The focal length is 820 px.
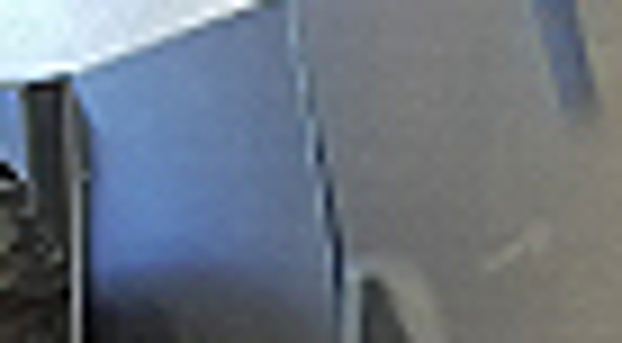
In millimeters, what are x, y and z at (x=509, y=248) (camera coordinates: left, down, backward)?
(-95, 38, -396)

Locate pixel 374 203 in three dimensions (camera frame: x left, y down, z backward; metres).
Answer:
(-0.032, 0.017, -0.422)

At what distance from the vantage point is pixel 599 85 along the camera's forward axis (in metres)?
0.40

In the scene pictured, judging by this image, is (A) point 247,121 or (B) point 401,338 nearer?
(B) point 401,338

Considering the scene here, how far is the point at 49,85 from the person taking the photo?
22.49 inches

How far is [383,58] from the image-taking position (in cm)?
44.1

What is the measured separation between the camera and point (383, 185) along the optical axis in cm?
42.3

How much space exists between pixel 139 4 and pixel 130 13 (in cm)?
1.3

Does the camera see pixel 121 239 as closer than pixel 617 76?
No

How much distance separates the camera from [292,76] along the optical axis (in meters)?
0.48

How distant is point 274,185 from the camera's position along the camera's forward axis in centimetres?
46.3

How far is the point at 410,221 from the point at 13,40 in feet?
1.98

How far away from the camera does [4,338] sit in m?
0.33

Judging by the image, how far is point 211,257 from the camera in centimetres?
47.4

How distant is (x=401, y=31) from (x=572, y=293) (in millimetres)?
161

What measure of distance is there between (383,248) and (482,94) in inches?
3.58

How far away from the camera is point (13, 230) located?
1.148 ft

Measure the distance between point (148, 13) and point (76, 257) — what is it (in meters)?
0.38

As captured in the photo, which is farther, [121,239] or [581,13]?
[121,239]

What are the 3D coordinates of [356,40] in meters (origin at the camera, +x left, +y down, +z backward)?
(-0.024, -0.069, -0.449)

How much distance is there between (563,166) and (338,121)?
118mm
